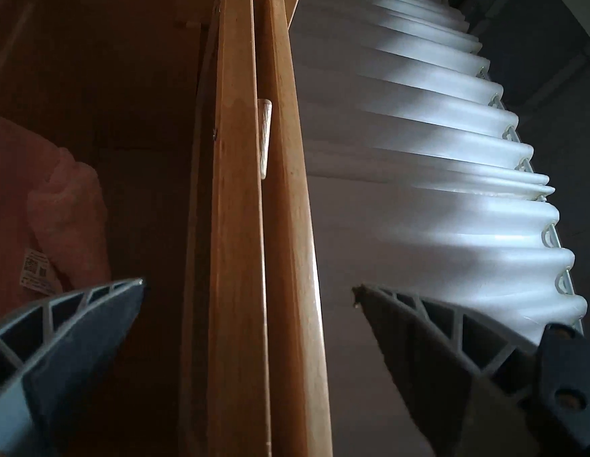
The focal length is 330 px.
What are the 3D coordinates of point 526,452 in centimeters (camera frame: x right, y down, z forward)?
(4.3, 4.1, 5.3)

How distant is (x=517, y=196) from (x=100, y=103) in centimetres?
200.0

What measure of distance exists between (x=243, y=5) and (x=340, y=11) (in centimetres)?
205.3

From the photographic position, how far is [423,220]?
1.412 m

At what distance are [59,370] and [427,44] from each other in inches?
93.69

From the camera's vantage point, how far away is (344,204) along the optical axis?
129.5 cm

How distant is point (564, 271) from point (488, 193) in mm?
581

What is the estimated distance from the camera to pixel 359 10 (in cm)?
187.7

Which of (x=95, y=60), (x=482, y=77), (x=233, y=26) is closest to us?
(x=233, y=26)

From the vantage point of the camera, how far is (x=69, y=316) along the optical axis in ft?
0.236

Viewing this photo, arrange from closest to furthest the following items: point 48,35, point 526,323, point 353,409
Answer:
point 48,35
point 353,409
point 526,323

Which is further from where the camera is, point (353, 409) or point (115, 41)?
point (353, 409)

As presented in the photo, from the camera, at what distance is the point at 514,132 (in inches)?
75.58

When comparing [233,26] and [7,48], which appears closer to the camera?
[233,26]

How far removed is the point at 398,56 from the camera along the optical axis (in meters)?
1.817

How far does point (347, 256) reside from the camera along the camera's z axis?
4.022 feet

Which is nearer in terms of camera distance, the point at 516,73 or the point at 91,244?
the point at 91,244

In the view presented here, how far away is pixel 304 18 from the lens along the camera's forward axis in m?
1.680

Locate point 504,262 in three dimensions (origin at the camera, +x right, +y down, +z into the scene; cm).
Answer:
(94.2, 16.3, 147.0)

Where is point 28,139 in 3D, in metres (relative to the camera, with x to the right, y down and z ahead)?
(-0.221, -0.071, 0.228)

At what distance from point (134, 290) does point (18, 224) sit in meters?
0.208

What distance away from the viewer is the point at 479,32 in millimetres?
2249

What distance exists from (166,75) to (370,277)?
1.053m
